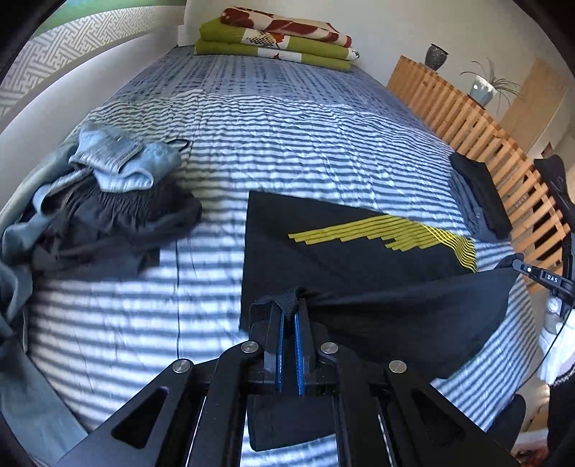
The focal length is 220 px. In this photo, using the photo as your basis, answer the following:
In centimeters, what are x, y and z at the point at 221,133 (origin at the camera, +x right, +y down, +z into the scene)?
(-14.0, -21.3, 38.6)

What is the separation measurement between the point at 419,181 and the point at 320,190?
0.921 ft

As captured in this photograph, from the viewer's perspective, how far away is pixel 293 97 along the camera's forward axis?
1.927ft

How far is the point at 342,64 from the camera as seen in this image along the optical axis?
3.302ft

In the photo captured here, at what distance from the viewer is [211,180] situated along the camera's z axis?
31.4cm

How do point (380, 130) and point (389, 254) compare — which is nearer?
point (389, 254)

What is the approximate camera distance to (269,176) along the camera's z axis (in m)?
0.342

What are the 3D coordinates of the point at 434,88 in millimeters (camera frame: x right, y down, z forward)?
(801, -853, 816)

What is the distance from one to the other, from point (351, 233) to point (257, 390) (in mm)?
278

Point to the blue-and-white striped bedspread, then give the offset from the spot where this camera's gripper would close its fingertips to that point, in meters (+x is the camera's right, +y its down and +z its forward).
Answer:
(288, 144), offset (-0.007, -0.222, 0.273)

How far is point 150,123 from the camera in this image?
1.220 ft

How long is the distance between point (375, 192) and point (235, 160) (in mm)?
256

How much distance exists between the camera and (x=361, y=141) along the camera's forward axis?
478 millimetres

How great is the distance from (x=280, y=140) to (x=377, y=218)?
0.784 feet

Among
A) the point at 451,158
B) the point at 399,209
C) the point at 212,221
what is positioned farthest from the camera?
the point at 451,158

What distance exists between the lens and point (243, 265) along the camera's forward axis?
0.833 ft

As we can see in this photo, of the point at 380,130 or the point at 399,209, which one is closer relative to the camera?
the point at 399,209

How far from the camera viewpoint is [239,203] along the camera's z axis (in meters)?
0.301
